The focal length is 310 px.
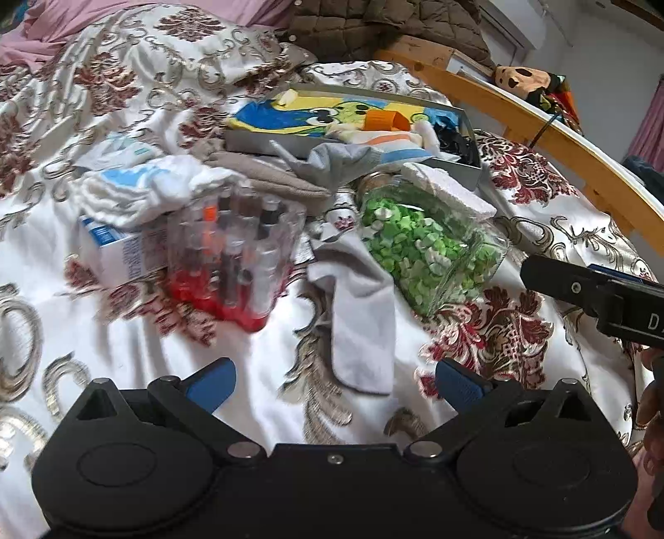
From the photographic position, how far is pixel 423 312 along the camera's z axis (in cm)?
25.6

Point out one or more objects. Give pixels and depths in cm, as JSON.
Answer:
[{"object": "bed", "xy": [125, 353], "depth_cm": 13.7}]

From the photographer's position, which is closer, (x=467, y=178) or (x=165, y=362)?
(x=165, y=362)

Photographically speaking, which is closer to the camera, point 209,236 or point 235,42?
point 209,236

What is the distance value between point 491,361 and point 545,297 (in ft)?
0.307

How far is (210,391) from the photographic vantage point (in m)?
0.109

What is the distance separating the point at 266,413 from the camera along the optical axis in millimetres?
156

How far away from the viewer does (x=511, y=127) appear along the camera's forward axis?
475 mm

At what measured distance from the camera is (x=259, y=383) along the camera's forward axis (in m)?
0.169

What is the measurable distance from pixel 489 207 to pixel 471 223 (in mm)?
36

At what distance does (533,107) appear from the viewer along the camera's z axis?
1.460 feet

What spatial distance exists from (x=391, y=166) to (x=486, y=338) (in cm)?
20.9

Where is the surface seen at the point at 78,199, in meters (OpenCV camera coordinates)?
(-0.194, -0.065, 0.165)

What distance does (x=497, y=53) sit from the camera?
1419 millimetres

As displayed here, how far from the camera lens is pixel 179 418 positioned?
6.8 cm

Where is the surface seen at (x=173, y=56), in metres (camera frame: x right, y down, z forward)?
(-0.322, -0.453, 0.420)

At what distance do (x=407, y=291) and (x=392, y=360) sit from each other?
85 mm

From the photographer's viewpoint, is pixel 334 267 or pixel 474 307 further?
pixel 474 307
